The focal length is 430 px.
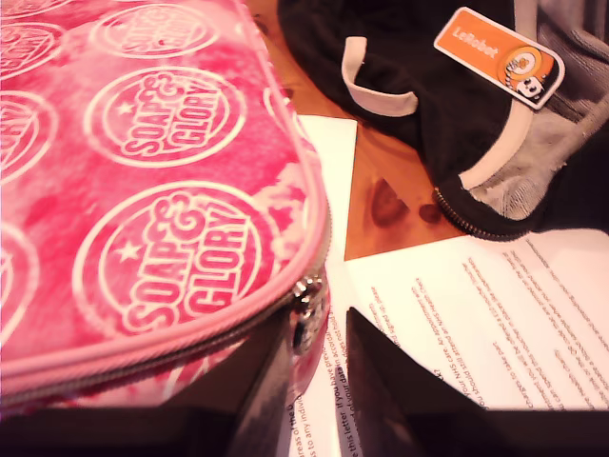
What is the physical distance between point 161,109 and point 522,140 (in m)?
0.234

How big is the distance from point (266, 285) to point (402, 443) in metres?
0.057

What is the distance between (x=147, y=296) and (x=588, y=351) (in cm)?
20.2

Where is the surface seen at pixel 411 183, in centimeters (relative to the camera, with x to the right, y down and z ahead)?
(6.5, -3.1, 27.8)

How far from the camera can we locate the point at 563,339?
0.210 metres

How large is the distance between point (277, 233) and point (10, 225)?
7.6cm

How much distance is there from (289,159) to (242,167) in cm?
1.7

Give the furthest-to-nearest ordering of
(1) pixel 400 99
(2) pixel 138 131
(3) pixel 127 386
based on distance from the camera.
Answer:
(1) pixel 400 99 → (2) pixel 138 131 → (3) pixel 127 386

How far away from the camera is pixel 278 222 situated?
132mm

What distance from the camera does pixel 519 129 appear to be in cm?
29.2

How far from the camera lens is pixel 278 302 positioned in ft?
0.402

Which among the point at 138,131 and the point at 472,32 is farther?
the point at 472,32

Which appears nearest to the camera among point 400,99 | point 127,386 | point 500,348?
point 127,386

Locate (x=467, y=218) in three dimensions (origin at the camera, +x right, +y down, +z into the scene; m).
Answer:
(0.090, -0.007, 0.246)

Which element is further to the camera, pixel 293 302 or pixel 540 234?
pixel 540 234

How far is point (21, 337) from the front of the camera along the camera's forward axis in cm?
10.4

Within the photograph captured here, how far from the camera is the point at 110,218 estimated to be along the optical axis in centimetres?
12.7

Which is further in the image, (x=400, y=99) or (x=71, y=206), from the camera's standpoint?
(x=400, y=99)

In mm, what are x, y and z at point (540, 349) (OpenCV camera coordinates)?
(109, 57, 207)

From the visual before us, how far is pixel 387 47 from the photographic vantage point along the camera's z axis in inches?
13.51

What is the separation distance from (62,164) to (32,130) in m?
0.022

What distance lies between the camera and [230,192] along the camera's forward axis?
5.37 inches

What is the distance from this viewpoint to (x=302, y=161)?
0.491ft
